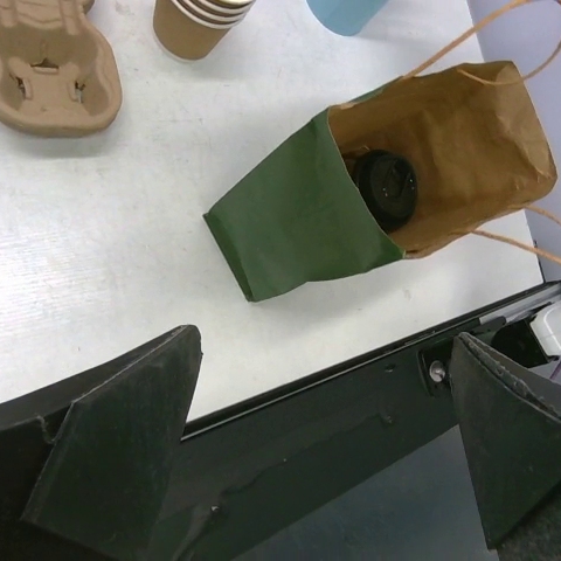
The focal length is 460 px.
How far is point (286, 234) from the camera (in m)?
0.378
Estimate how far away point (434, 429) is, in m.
0.648
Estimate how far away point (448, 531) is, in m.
0.639
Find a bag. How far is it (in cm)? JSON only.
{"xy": [296, 224], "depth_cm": 36.1}
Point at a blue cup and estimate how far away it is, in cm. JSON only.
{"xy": [350, 23], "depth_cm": 63.0}
